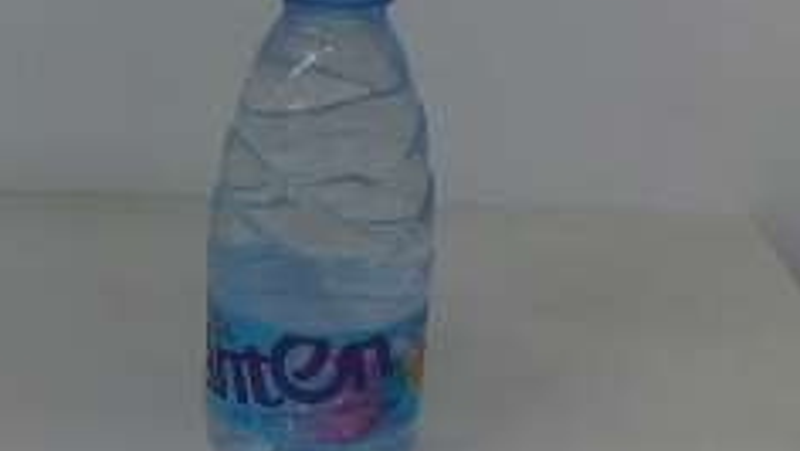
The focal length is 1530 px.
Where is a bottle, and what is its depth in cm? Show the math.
Position in the image: (323, 191)
Opposite edges: (211, 212), (428, 218)
Span in pixels = √((428 − 211)² + (218 − 212)²) = 217 px
Physical span ≈ 6.2 cm
Distance = focal length × physical span ÷ span in pixels = 1530 × 6.2 ÷ 217 = 43.7 cm
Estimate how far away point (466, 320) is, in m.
0.576
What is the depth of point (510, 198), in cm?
67.7
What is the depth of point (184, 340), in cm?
55.4
